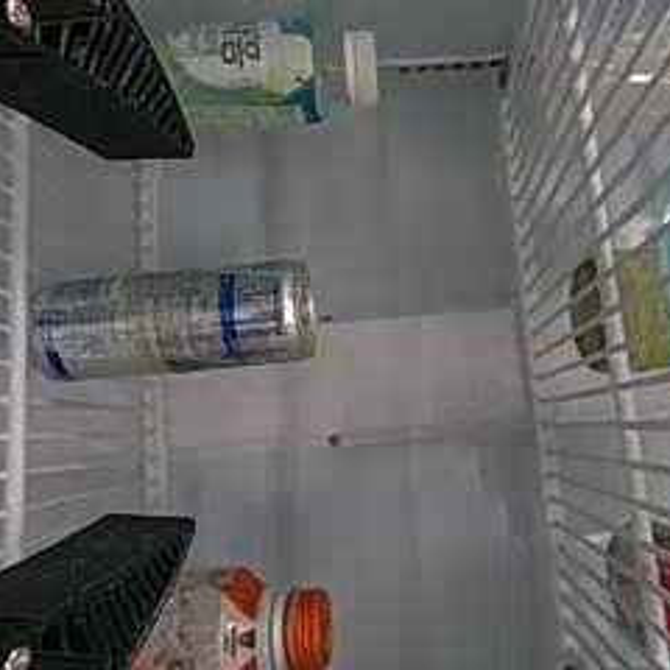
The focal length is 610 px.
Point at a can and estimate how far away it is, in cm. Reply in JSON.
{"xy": [140, 325], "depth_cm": 29.0}
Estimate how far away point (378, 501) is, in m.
0.448
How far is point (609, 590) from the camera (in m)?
0.313
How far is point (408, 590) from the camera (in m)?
0.438
